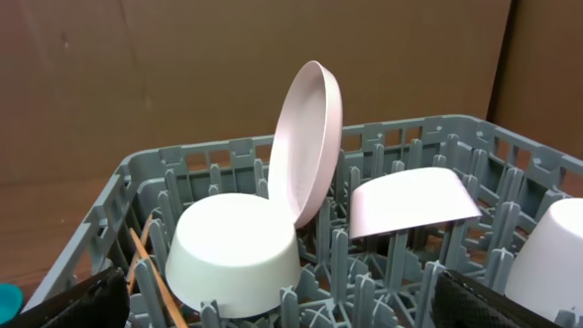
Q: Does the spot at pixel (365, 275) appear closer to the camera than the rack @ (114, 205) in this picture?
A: Yes
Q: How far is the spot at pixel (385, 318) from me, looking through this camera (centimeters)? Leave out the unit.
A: 26.8
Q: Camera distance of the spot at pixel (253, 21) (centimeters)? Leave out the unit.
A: 53.6
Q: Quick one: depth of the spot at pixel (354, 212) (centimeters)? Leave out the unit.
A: 29.9
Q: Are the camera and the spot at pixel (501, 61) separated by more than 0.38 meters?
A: Yes
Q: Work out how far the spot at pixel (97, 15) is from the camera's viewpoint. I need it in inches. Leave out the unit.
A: 19.6
